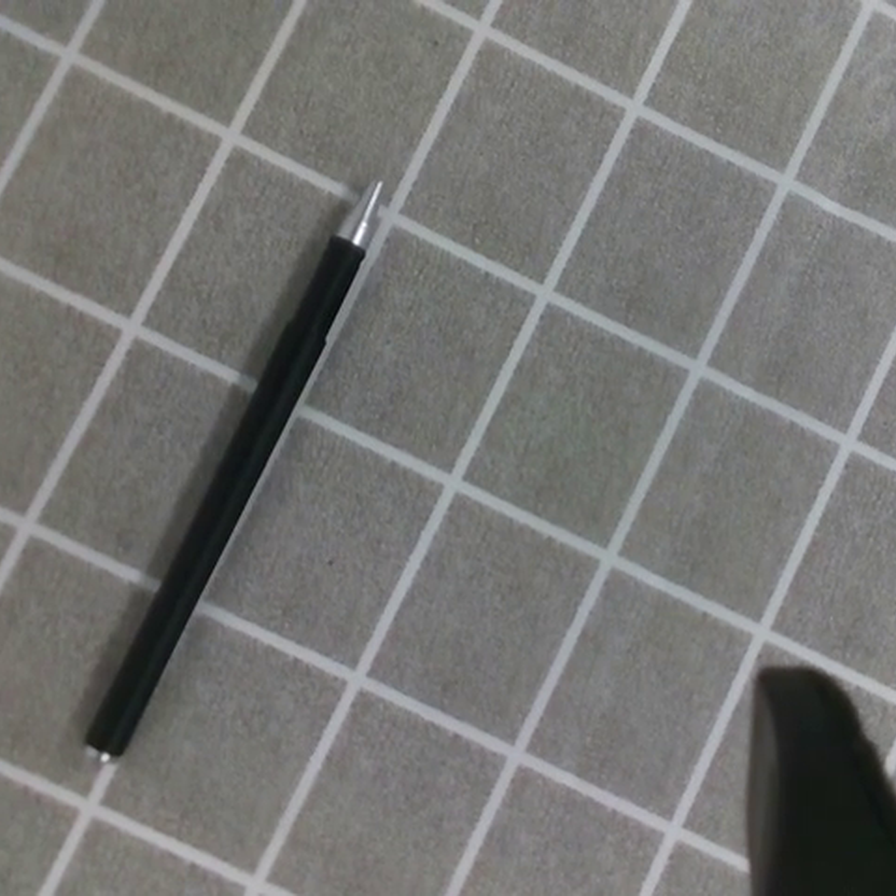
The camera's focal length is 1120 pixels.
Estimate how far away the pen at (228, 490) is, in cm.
25.0
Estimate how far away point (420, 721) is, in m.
0.254
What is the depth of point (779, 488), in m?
0.263
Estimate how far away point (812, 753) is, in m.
0.090
